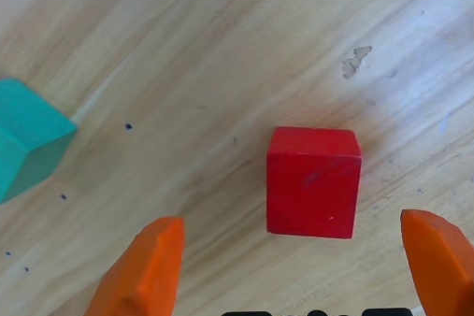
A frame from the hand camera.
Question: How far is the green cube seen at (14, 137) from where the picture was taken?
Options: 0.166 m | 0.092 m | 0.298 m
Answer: 0.166 m

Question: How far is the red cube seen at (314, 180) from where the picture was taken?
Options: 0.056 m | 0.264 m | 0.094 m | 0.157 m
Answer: 0.157 m

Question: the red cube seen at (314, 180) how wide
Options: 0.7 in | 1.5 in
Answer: 1.5 in

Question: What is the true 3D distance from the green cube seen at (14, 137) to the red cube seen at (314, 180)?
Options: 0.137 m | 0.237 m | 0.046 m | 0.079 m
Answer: 0.137 m

